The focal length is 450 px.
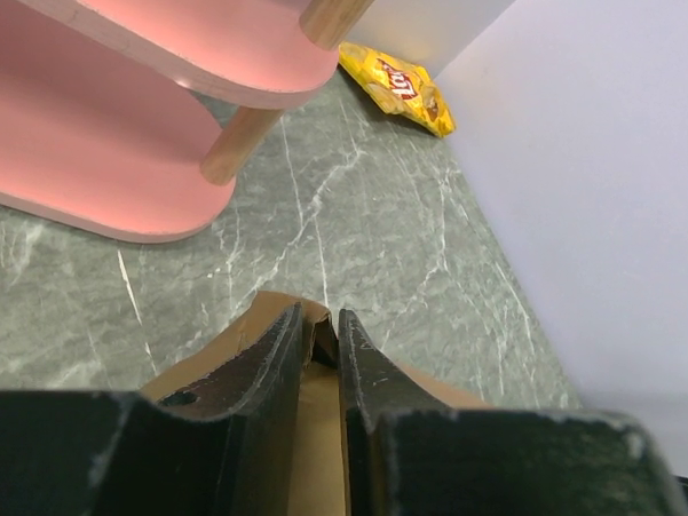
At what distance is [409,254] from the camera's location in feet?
1.926

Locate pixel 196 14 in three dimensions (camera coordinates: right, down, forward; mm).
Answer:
(-76, -126, 230)

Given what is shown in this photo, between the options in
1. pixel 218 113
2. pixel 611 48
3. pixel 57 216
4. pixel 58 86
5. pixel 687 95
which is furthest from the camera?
pixel 611 48

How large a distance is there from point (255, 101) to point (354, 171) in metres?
0.360

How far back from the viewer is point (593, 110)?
2.229 feet

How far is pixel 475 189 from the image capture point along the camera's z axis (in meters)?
0.802

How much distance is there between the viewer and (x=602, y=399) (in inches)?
27.92

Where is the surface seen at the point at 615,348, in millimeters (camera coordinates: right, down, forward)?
(419, 140, 690)

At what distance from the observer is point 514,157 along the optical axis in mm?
770

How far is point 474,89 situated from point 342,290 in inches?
20.65

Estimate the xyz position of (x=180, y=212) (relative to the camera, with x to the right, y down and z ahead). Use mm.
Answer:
(-135, -38, 368)

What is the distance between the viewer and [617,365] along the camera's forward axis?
2.263ft

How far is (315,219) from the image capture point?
508mm

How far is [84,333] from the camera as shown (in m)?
0.308

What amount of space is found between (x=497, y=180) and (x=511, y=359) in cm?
33.0

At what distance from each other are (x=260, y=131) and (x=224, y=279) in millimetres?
134

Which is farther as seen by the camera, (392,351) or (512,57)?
(512,57)

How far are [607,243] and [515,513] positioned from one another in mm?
764

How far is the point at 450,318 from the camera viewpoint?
582 millimetres

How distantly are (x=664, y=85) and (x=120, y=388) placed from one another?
74.4 centimetres

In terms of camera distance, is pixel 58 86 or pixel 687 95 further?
pixel 687 95

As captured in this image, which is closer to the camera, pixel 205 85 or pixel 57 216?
pixel 205 85

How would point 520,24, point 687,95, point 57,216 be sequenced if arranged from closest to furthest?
1. point 57,216
2. point 687,95
3. point 520,24
